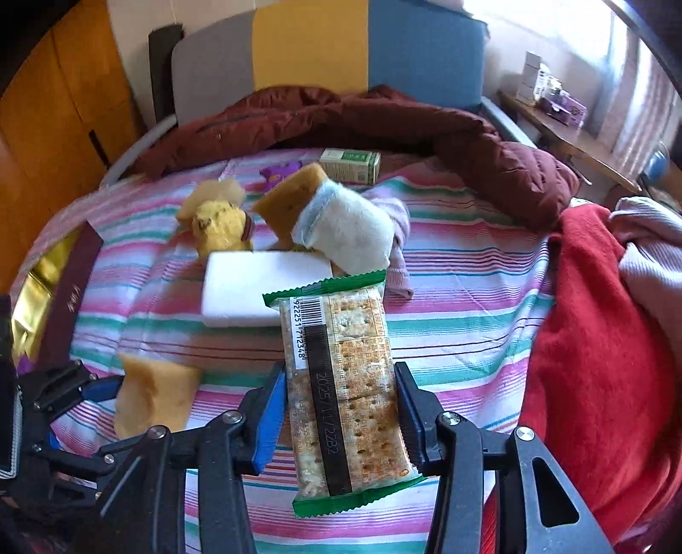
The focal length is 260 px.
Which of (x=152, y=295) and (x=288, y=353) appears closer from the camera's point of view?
(x=288, y=353)

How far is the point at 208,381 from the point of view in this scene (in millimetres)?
186

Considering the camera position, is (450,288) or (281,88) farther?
(281,88)

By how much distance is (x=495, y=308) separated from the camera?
21.6cm

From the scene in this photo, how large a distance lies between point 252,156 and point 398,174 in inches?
8.97

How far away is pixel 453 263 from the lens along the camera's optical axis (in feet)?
0.798

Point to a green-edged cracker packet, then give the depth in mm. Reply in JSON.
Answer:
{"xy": [345, 383], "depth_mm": 104}

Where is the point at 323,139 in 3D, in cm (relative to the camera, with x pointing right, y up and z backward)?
(-2.5, 24.0, -34.3)

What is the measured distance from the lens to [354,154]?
288 mm

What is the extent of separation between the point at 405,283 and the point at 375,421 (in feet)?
0.460

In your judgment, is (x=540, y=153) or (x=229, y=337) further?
(x=540, y=153)

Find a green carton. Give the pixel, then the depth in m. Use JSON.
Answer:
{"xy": [350, 165], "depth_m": 0.281}

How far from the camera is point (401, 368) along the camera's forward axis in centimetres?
10.8

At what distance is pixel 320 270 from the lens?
0.646 ft

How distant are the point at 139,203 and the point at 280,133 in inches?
10.50

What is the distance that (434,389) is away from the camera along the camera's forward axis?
18.3cm

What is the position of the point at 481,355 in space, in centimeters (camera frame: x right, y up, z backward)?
(11.8, -4.7, -19.3)

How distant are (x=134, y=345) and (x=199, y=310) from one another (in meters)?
0.085

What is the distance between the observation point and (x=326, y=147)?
35.5 cm
